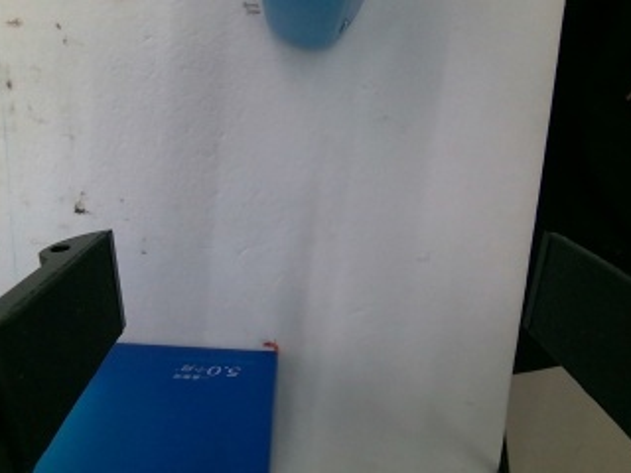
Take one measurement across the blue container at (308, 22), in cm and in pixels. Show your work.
True size ≈ 4.0 cm
Opposite edges: (269, 24), (348, 24)
Size in the image = 348 - 269 = 79 px
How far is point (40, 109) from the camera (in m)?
0.231
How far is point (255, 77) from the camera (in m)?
0.227
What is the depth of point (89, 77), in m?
0.228
